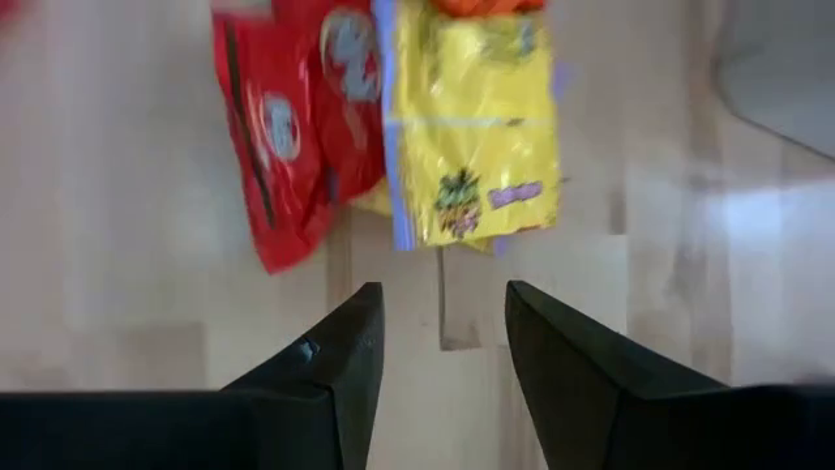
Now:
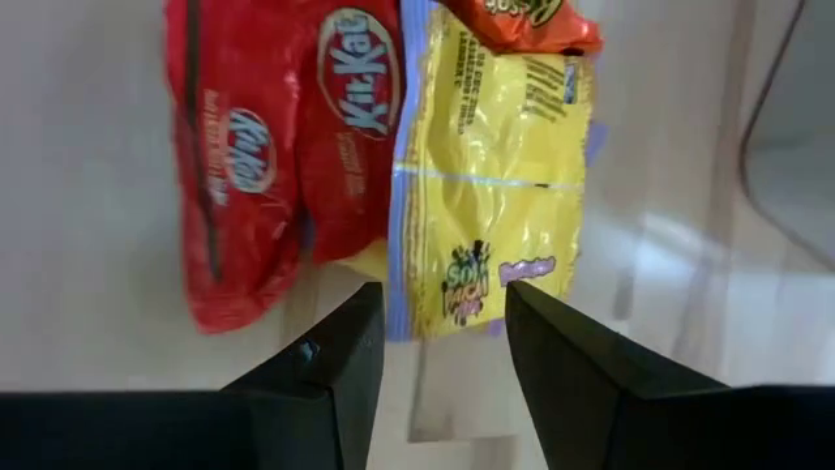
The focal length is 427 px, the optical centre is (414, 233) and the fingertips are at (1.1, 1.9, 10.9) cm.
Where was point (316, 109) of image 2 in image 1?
[325, 88]
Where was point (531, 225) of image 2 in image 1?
[511, 155]
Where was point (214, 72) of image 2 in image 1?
[251, 76]
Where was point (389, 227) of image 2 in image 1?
[387, 166]
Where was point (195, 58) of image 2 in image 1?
[237, 69]
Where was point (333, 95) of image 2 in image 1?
[335, 76]
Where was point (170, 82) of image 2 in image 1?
[222, 89]
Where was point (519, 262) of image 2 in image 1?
[506, 188]
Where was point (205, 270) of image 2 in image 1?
[263, 223]
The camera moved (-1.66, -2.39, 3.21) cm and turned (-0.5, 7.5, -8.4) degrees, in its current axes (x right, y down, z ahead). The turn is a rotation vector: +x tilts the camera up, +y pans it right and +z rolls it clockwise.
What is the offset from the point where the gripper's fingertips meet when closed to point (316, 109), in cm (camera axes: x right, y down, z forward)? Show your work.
Same point in image 1: (325, 88)
Lens distortion: small
With the camera's turn undone = (325, 88) rotated by (0.5, -7.5, 8.4) degrees = (288, 63)
Parallax in y = 63 - 109 = -46 px
Pixels from centre = 63 - 233 = -170 px
Depth = (focal length · move down - pixels from centre · move ahead) / parallax = (427 · (-2.39) - (-170) · 3.21) / (-46) = (-1020.53 - (-545.7)) / (-46) = -474.83 / (-46) = 10.3 cm
Right of the camera = (x - centre x) · depth / focal length = (316 - 414) · 10.3 / 427 = -2.4 cm
Down from the camera = (y - centre y) · depth / focal length = (109 - 233) · 10.3 / 427 = -3.0 cm
Offset = (right, down, depth) - fingertips = (-2.4, -3.0, 10.3) - (1.1, 1.9, 10.9) = (-3.5, -4.9, -0.6) cm
Between the fingers? no
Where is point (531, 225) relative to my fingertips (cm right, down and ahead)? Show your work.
Same point in image 1: (511, 155)
Lens distortion: small
With the camera's turn undone = (511, 155) rotated by (0.5, -7.5, 8.4) degrees = (464, 164)
Parallax in x = 464 - 531 = -67 px
Pixels from centre = 464 - 414 = 50 px
Depth = (focal length · move right - pixels from centre · move ahead) / parallax = (427 · (-1.66) - 50 · 3.21) / (-67) = (-708.82 - 160.5) / (-67) = -869.32 / (-67) = 13.0 cm
Right of the camera = (x - centre x) · depth / focal length = (531 - 414) · 13.0 / 427 = 3.6 cm
Down from the camera = (y - centre y) · depth / focal length = (225 - 233) · 13.0 / 427 = -0.2 cm
Offset = (right, down, depth) - fingertips = (3.6, -0.2, 13.0) - (1.1, 1.9, 10.9) = (2.5, -2.1, 2.1) cm
Between the fingers? no
